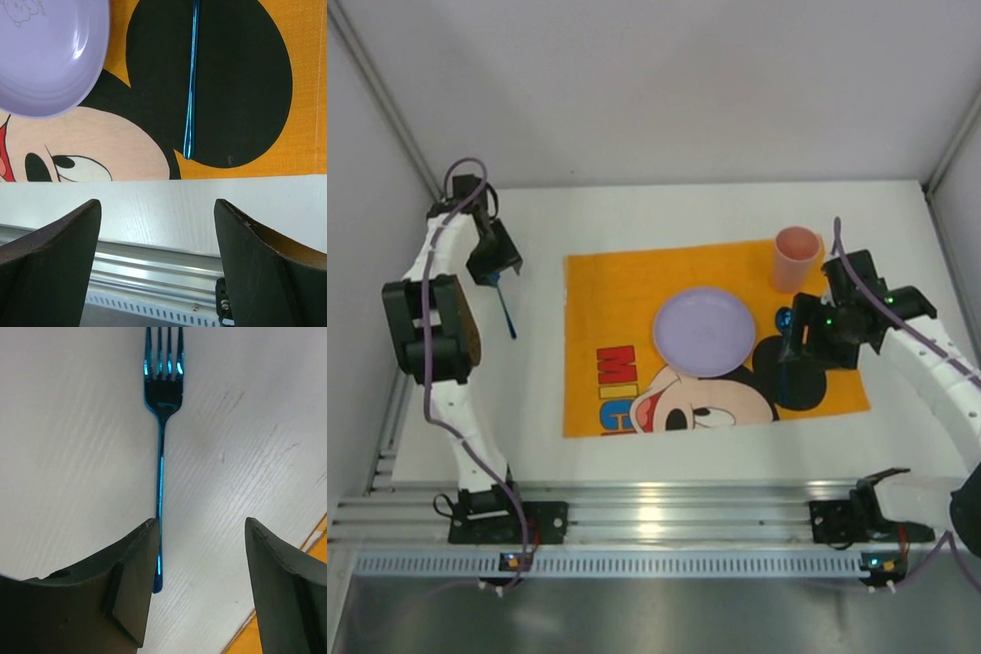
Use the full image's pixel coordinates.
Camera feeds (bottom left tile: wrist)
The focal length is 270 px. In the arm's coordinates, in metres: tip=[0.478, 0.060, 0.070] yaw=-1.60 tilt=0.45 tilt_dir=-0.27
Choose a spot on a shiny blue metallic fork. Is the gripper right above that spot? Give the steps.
Shiny blue metallic fork: pixel (160, 463)
Where the gripper would land: (194, 488)
Gap right in the picture ≈ -0.023 m
Gap up in the picture ≈ 0.021 m
Picture right, in the arm's axes = (cos(yaw), sin(yaw)) = (cos(-1.60), sin(-1.60)) = (-0.029, -1.000)
Picture up, in the arm's axes = (-sin(yaw), cos(yaw)) = (1.000, -0.029)
Move = gap right × picture right + gap up × picture up = -0.023 × (-0.029, -1.000) + 0.021 × (1.000, -0.029) = (0.022, 0.022) m
New position = tip + move = (0.478, 0.060) + (0.022, 0.022) = (0.500, 0.082) m
Length of the move = √(0.022² + 0.022²) = 0.031 m
Lined up (within 0.02 m)? 0.031 ≥ 0.02, so no
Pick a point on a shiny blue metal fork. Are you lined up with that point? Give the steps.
Shiny blue metal fork: pixel (163, 394)
Where the gripper would land: (194, 488)
Gap right in the picture ≈ -0.017 m
Gap up in the picture ≈ 0.066 m
Picture right, in the arm's axes = (cos(yaw), sin(yaw)) = (cos(-1.60), sin(-1.60)) = (-0.029, -1.000)
Picture up, in the arm's axes = (-sin(yaw), cos(yaw)) = (1.000, -0.029)
Move = gap right × picture right + gap up × picture up = -0.017 × (-0.029, -1.000) + 0.066 × (1.000, -0.029) = (0.066, 0.015) m
New position = tip + move = (0.478, 0.060) + (0.066, 0.015) = (0.544, 0.075) m
Length of the move = √(0.066² + 0.015²) = 0.068 m
Lined up (within 0.02 m)? 0.068 ≥ 0.02, so no
